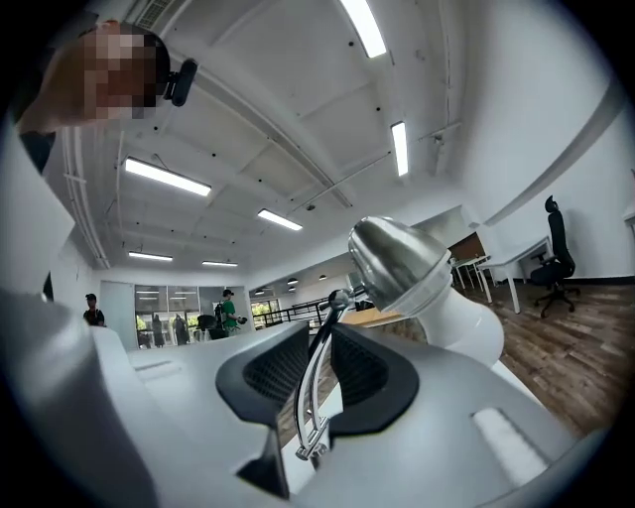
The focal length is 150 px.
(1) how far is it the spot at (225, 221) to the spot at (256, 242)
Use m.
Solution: Just about 1.81 m.
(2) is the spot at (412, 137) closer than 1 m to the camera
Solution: no
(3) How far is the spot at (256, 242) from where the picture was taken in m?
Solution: Around 5.47 m.
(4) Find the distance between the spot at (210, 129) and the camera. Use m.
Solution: Approximately 1.50 m.
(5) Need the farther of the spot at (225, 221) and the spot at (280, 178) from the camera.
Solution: I'd go with the spot at (225, 221).
